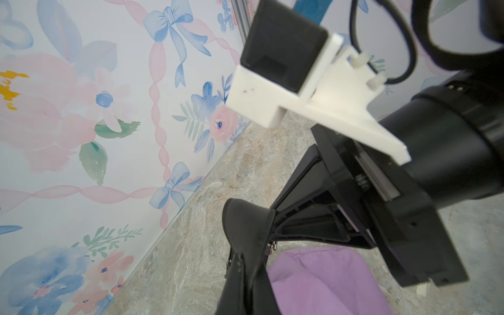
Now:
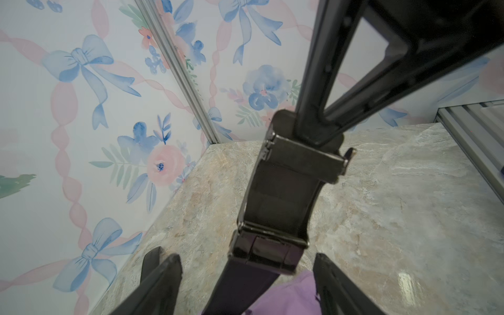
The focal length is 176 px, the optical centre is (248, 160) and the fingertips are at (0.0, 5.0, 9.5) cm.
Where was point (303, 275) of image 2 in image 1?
[340, 247]
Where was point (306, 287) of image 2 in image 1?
[341, 255]
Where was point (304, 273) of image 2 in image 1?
[341, 245]
